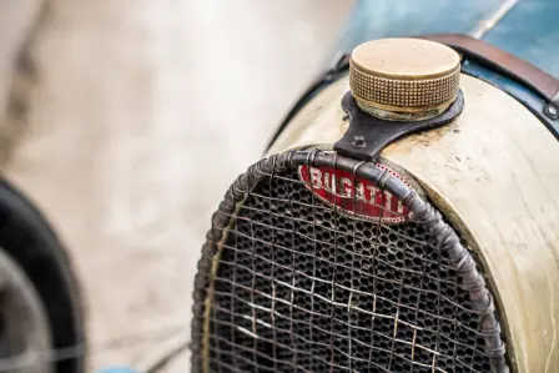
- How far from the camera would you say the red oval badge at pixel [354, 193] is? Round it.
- Roughly 80 centimeters.
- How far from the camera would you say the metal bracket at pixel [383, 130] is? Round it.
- Roughly 80 centimeters.
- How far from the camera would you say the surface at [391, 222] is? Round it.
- Roughly 80 centimeters.
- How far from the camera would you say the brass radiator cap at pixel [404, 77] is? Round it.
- Roughly 78 centimeters.
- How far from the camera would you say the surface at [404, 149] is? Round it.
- Roughly 79 centimeters.
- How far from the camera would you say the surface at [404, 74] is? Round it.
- Roughly 79 centimeters.
